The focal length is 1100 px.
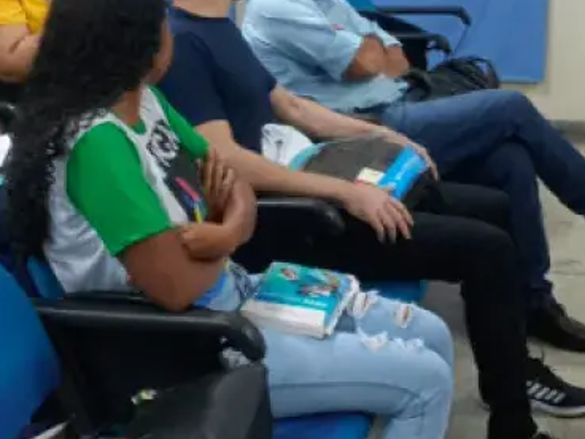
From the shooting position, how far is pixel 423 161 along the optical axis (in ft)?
7.64

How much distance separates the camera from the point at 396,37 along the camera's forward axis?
351 centimetres

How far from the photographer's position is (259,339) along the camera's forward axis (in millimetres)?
1539

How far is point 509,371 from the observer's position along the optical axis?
2132mm

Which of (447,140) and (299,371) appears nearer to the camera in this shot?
(299,371)

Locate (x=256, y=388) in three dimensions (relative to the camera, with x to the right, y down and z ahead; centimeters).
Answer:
(-4, 21, 139)

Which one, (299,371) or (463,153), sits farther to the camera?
(463,153)

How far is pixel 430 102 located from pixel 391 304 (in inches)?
42.2

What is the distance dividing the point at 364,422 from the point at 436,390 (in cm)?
12

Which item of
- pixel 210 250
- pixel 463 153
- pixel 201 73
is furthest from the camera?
pixel 463 153

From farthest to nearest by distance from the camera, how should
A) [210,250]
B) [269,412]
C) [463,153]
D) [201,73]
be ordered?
[463,153] > [201,73] > [210,250] > [269,412]

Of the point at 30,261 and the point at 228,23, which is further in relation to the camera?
the point at 228,23

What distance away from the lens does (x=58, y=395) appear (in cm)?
163

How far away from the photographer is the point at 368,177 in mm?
2188

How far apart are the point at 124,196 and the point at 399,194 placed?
81 centimetres

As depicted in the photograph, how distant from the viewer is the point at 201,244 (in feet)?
5.40

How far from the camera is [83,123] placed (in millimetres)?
1532

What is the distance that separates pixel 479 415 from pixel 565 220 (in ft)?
4.45

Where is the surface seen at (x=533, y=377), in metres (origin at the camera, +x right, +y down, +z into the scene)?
(0.54, 0.35, 2.49)

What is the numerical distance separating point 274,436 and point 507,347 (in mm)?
673

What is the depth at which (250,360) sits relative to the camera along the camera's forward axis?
1559mm

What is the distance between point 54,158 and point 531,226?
4.73 ft

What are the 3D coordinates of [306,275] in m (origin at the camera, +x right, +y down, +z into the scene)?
(0.02, 0.09, 1.82)
